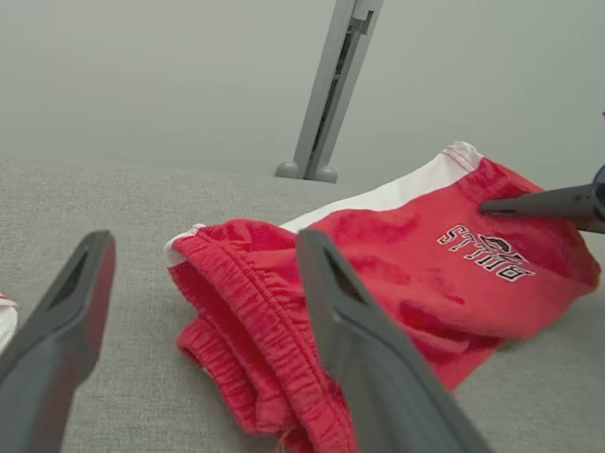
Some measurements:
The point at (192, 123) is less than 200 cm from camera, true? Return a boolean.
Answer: true
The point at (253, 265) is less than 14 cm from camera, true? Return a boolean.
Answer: false
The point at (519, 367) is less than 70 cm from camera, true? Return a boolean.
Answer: true
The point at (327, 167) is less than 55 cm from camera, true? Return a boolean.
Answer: false
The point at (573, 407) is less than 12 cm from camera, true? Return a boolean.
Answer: false
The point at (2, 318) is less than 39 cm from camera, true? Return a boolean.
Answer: true
